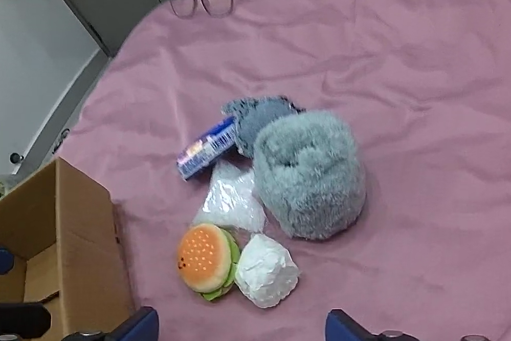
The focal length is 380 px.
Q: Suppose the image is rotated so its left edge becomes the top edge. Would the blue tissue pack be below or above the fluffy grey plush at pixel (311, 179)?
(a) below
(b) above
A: b
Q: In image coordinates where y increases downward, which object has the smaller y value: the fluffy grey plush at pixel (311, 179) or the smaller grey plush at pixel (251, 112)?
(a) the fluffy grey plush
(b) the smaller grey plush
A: b
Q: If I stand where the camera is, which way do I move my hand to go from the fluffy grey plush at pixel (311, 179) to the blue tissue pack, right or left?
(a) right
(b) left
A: b
